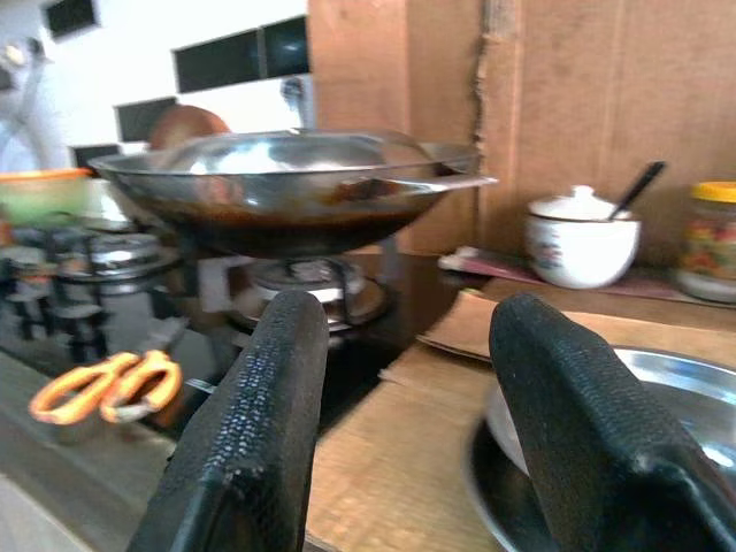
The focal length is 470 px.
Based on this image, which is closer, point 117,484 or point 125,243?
point 117,484

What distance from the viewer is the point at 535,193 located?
25.32 inches

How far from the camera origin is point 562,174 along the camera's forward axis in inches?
24.33

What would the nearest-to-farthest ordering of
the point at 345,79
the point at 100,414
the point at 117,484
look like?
the point at 117,484, the point at 100,414, the point at 345,79

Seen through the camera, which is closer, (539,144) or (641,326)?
(641,326)

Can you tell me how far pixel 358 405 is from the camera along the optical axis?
0.332 m

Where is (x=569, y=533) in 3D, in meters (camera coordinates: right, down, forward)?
(0.030, 0.039, 0.068)

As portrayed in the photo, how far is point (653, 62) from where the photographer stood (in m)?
0.534

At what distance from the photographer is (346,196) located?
0.357m

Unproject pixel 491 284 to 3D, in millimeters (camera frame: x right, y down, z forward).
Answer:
(152, 17, 577)

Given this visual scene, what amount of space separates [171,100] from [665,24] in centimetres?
89.2

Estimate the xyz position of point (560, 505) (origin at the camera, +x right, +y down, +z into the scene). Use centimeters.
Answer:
(2.9, 3.6, 7.1)

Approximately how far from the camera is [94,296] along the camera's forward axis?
0.610m

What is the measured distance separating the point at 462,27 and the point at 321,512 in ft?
2.057

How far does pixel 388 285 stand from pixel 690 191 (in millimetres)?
373

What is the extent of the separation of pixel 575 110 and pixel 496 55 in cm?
12.8

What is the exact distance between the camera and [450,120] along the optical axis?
685mm

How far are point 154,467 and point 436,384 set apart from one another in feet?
0.640

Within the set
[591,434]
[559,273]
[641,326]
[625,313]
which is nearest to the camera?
[591,434]

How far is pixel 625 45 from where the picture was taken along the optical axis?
0.543m

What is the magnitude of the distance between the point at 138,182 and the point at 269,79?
0.554 meters

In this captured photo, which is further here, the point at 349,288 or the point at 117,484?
the point at 349,288

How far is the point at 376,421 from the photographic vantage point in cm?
30.5
